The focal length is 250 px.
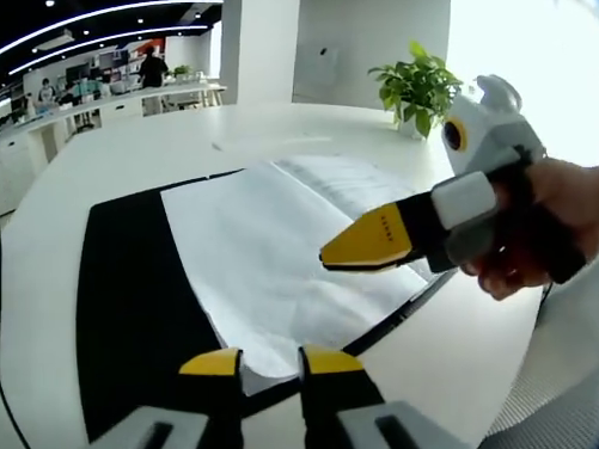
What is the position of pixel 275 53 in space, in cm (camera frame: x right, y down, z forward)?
(-21.6, -200.6, 244.2)

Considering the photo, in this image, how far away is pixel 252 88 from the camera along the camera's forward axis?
2561mm

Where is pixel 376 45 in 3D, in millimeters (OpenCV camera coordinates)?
(959, -2076, 2307)

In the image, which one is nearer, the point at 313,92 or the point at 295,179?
the point at 295,179

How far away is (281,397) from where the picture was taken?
0.427 ft

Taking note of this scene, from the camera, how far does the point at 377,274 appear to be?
220 mm

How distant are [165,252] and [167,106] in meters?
4.34

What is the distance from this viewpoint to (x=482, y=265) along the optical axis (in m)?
0.13

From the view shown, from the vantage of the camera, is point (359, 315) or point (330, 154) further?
point (330, 154)

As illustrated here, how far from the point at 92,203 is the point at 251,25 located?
111.23 inches

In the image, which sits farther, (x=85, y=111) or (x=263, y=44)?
(x=263, y=44)

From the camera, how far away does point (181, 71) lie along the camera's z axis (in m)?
3.88

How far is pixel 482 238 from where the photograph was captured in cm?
10.9

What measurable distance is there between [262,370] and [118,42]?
285.77 inches

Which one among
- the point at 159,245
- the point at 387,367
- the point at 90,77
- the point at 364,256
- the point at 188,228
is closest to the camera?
the point at 364,256

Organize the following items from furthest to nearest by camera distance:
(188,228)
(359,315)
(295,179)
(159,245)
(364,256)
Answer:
(295,179)
(188,228)
(159,245)
(359,315)
(364,256)

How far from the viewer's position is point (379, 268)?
133 mm

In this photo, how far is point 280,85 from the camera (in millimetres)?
2733

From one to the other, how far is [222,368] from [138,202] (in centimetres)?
29.3

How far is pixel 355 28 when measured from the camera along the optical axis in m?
2.40

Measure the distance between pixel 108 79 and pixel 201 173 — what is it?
4957 millimetres

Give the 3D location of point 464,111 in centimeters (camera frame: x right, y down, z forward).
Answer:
(11.6, -7.7, 13.4)

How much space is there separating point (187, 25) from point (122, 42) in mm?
1721
